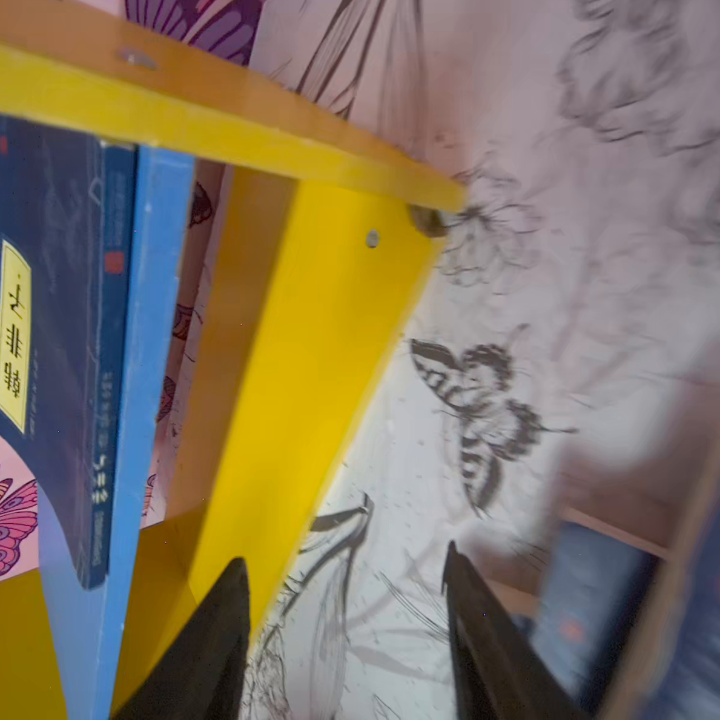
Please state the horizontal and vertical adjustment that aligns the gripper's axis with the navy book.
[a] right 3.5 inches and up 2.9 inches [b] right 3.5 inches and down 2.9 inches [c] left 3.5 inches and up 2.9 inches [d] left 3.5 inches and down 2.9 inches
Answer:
c
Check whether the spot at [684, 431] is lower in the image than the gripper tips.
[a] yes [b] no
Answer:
b
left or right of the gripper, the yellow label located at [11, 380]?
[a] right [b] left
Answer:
b
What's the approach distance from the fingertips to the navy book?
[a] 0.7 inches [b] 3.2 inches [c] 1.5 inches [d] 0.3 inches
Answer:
b
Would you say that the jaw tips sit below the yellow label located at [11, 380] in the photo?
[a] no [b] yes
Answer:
b
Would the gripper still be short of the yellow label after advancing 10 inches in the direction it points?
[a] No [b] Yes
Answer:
a
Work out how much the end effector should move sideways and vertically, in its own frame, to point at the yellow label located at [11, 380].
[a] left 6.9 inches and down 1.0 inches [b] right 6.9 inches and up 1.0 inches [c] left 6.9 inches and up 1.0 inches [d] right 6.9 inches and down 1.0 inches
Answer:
a
